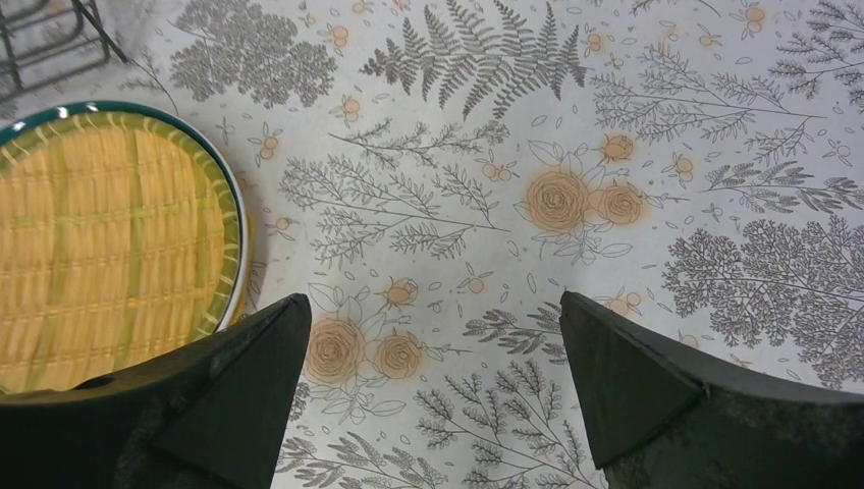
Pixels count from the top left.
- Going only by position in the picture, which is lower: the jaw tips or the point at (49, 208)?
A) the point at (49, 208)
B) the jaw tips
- B
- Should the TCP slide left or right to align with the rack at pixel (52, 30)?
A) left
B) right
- A
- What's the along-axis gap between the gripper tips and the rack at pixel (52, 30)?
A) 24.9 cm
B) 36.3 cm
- A
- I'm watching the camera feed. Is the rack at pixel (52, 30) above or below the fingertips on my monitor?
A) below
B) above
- B
